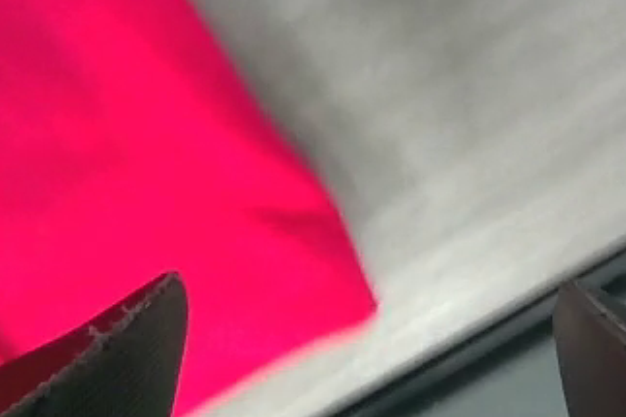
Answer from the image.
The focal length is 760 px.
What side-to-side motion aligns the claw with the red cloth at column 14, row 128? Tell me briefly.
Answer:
7.6 centimeters left, approximately.
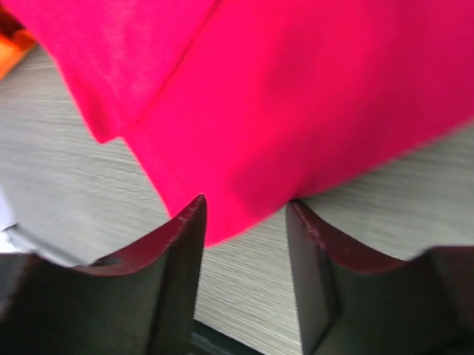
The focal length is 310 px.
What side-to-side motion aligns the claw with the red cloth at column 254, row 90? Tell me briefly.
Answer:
0.3 centimeters right, approximately.
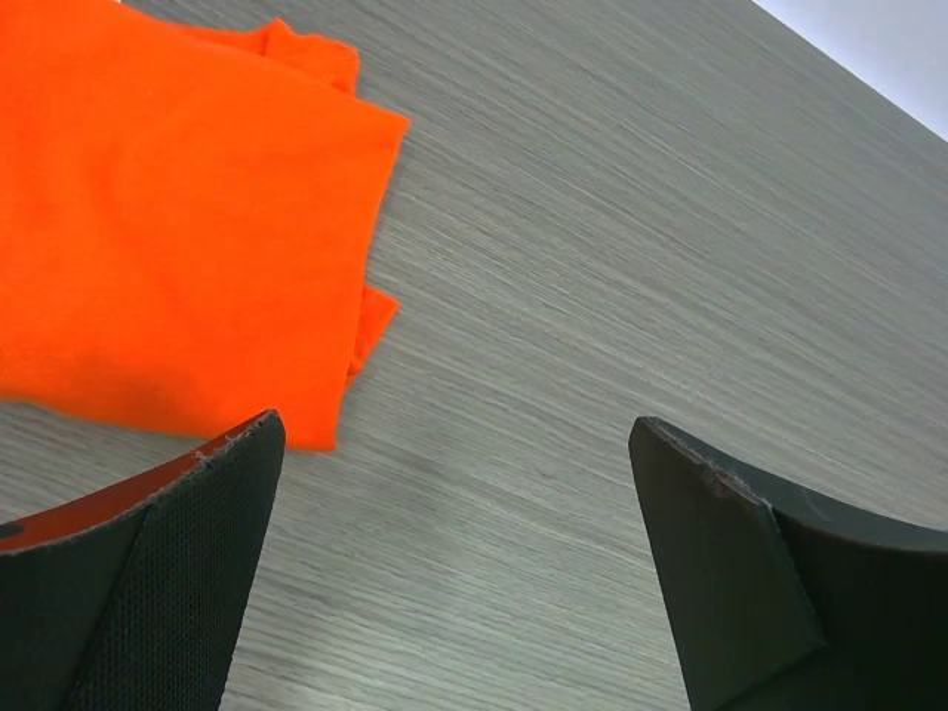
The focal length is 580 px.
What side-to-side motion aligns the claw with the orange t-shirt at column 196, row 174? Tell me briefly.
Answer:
11.0 centimeters left, approximately.
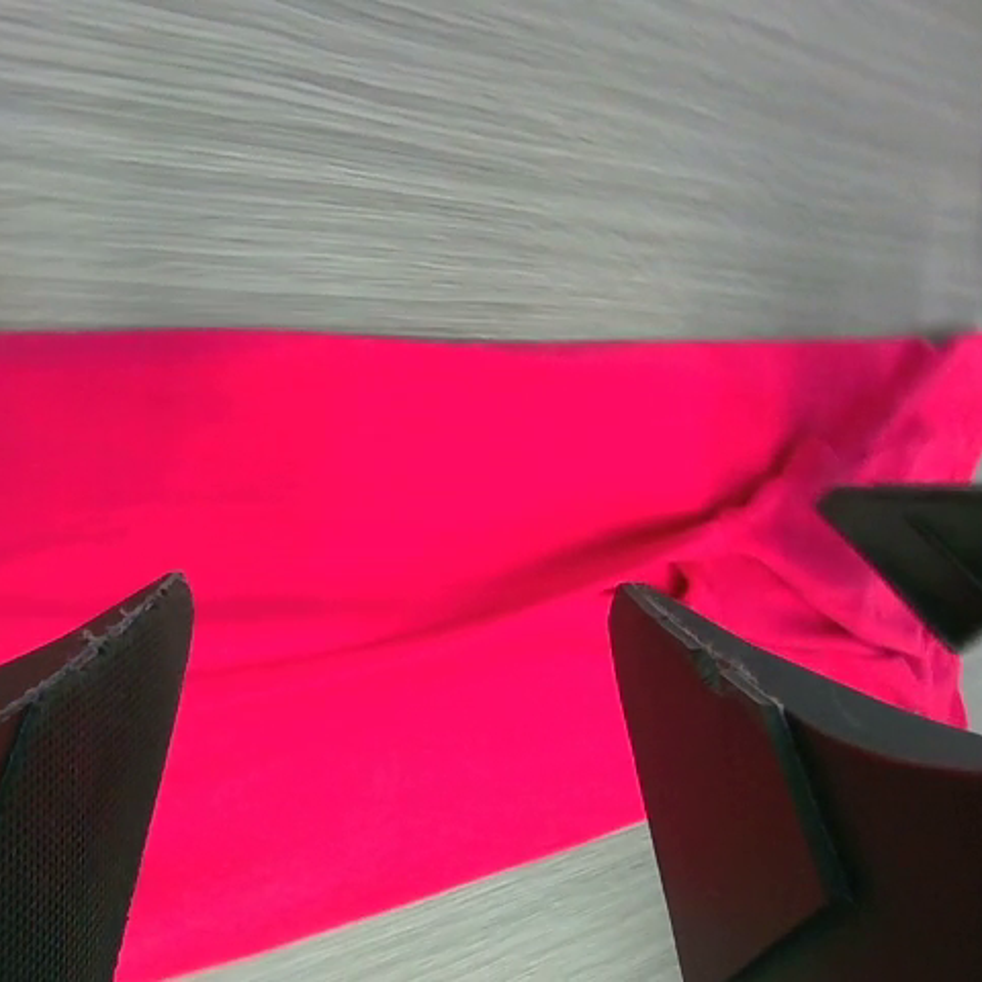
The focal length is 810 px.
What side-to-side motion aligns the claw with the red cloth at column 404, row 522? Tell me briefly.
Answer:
0.3 centimeters left, approximately.
